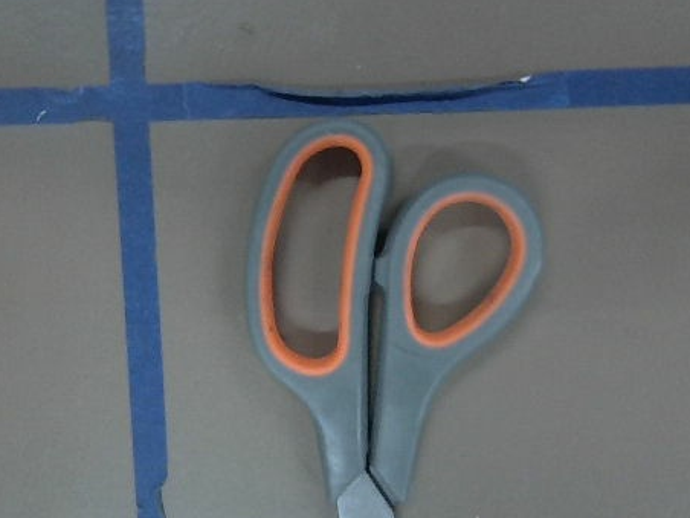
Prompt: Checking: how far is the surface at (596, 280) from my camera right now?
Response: Approximately 7.9 inches.

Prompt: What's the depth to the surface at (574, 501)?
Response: Approximately 8.1 inches.

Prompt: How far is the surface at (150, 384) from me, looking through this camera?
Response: Approximately 7.8 inches.

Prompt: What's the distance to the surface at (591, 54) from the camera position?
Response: Approximately 7.6 inches.

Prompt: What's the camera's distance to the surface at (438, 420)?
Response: Approximately 8.0 inches.

